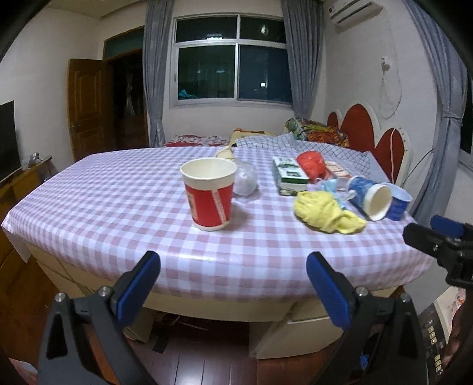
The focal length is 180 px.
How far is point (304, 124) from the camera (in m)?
1.617
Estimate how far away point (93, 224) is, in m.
0.221
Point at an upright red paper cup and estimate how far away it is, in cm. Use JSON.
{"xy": [209, 197], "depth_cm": 19.9}
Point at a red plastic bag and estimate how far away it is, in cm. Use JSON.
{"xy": [310, 166], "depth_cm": 36.3}
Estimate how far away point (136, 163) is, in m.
0.457
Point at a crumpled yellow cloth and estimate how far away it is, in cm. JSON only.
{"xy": [325, 212], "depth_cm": 21.8}
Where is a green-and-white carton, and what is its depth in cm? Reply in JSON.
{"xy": [288, 176], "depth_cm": 30.3}
